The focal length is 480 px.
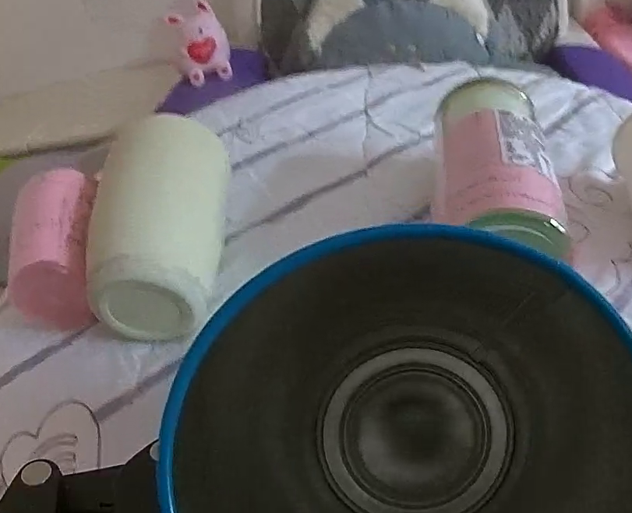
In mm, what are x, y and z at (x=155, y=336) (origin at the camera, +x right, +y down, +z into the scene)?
(-81, 40, 229)

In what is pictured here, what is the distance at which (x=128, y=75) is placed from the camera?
4.316 ft

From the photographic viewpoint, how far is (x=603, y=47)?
0.878 m

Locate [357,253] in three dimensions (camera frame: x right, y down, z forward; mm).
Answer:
(7, 0, 76)

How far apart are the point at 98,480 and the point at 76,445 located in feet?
0.463

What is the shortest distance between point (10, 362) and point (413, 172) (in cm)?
28.3

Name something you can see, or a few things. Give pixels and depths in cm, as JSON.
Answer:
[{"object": "pink cup", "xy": [49, 247], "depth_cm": 22.4}]

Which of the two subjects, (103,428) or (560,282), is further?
(103,428)

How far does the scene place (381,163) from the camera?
1.066ft

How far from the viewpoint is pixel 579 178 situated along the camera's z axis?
0.924 ft

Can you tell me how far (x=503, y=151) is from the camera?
0.682 ft

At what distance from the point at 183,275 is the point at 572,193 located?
23.4cm

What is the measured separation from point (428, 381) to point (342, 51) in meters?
0.866

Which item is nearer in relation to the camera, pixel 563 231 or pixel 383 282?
pixel 383 282

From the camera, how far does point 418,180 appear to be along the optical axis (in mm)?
304

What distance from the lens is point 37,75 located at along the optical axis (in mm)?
1397

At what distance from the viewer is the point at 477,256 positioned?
2.90 inches

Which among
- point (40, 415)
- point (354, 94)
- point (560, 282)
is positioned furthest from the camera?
point (354, 94)
